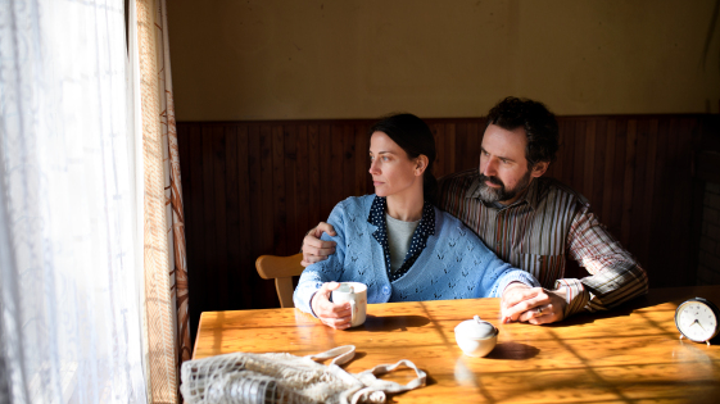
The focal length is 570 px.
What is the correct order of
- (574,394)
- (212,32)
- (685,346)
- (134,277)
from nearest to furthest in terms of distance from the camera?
(574,394) → (685,346) → (134,277) → (212,32)

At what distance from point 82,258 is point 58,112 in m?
0.40

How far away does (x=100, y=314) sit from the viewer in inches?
65.3

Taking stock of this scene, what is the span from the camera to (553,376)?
1.45 metres

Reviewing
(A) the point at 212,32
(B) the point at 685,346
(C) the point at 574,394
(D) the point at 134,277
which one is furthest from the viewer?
(A) the point at 212,32

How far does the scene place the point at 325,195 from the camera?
3.63 meters

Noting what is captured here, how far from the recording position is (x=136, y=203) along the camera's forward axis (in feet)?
7.56

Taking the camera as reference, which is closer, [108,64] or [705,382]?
[705,382]

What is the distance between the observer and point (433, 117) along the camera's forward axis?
12.0 feet

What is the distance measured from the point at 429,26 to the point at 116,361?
8.76 feet

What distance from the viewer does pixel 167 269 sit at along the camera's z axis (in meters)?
2.41

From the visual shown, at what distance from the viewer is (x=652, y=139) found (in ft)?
12.6

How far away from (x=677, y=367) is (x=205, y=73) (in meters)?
2.86

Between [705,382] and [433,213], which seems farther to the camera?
[433,213]

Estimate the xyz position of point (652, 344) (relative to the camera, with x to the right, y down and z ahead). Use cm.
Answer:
(83, 40, 164)

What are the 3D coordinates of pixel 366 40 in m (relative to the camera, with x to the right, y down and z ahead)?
(0.04, -0.99, 3.53)

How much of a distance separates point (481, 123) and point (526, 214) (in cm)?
137

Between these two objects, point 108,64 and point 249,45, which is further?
point 249,45

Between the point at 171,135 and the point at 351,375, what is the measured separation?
1.55m

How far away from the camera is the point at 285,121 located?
3518mm

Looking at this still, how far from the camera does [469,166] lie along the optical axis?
12.2 ft

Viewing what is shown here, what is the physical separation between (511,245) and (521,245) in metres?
0.04

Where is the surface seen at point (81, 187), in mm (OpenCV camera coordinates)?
(-727, -37, 1490)
